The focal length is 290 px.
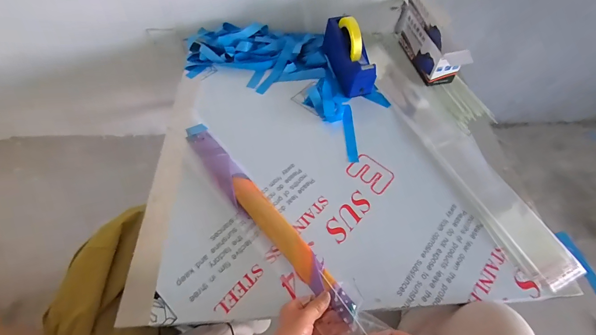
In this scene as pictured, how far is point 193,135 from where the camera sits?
25.89 inches

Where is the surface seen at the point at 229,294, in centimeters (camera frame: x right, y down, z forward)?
(-11.4, 21.1, 49.5)

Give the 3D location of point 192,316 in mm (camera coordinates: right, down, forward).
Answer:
(-168, 238, 478)

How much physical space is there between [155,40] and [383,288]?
0.923 meters

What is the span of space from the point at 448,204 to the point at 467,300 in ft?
0.582

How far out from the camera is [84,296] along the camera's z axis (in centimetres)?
53.0

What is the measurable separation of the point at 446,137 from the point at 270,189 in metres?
0.427

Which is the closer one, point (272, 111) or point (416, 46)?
point (272, 111)

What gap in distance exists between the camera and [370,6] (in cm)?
81.8

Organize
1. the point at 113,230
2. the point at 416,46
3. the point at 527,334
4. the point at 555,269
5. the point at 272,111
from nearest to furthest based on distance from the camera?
1. the point at 527,334
2. the point at 555,269
3. the point at 113,230
4. the point at 272,111
5. the point at 416,46

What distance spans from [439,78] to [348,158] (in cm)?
35.1

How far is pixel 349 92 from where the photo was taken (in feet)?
2.424

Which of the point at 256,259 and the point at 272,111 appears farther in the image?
the point at 272,111

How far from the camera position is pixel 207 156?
24.31 inches

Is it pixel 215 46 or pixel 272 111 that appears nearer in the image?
pixel 272 111

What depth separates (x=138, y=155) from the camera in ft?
3.885

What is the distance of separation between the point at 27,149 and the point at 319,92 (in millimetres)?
1128

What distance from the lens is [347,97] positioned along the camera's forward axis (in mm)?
748

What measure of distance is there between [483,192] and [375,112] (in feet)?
0.994

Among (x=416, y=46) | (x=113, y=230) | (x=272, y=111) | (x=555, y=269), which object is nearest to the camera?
(x=555, y=269)

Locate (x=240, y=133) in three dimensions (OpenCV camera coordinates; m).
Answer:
(-0.133, -0.078, 0.682)

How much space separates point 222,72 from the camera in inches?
31.34

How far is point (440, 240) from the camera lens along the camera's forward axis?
0.545 meters
